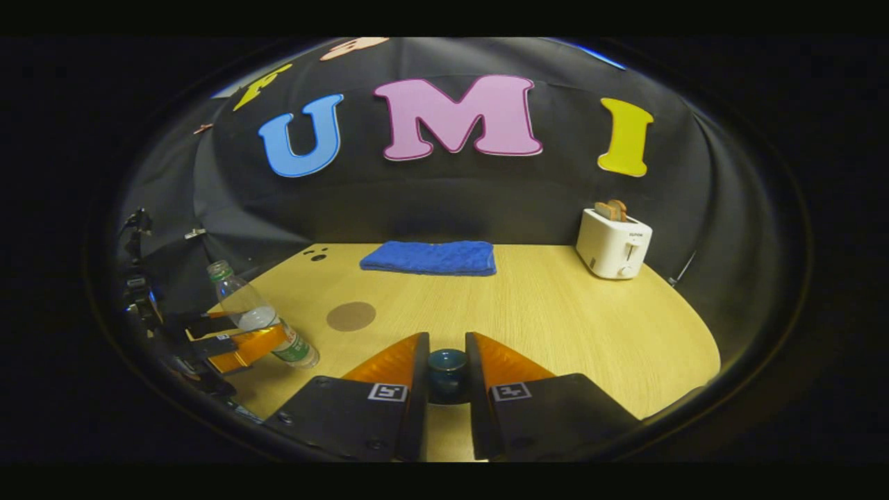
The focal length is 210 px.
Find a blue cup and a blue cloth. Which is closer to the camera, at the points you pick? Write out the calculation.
Blue cup: at (449, 367), depth ~ 10.6 cm
Blue cloth: at (461, 257), depth ~ 53.4 cm
Depths: 10.6 < 53.4
Closer: blue cup
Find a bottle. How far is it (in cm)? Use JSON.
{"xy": [292, 353], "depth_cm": 19.5}
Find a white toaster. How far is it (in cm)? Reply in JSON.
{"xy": [612, 240], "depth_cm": 34.4}
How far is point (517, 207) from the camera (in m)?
0.512
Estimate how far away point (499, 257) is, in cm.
56.1
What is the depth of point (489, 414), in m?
0.056
